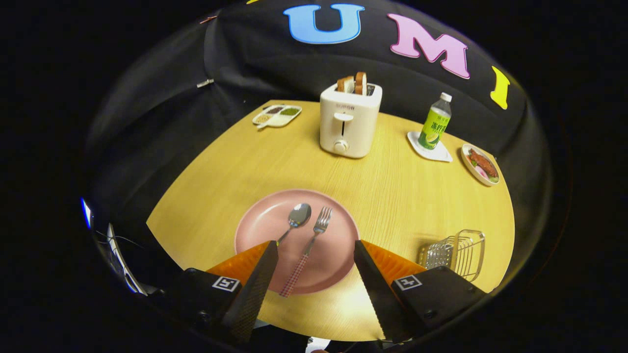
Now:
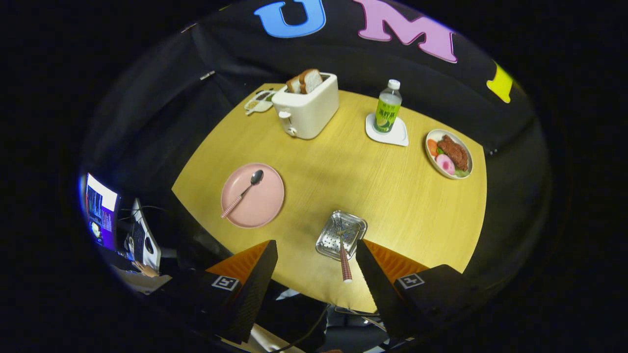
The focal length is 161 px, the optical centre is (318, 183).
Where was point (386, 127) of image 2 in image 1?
[434, 143]
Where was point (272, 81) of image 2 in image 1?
[279, 98]
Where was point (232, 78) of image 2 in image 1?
[230, 92]
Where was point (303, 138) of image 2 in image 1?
[351, 156]
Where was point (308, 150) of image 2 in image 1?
[362, 171]
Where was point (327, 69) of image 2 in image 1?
hidden
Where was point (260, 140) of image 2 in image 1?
[286, 159]
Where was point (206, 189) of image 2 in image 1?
[202, 228]
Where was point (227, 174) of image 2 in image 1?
[239, 206]
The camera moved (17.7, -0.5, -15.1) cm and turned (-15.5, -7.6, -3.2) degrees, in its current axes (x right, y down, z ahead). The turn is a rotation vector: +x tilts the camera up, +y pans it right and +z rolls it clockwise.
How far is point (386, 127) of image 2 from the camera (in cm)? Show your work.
Match in image 1: (434, 143)
Lens distortion: too large to triangulate
Estimated depth ≈ 41.0 cm
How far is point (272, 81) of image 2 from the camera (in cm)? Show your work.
Match in image 1: (279, 98)
Lens distortion: too large to triangulate
Estimated depth ≈ 70.8 cm
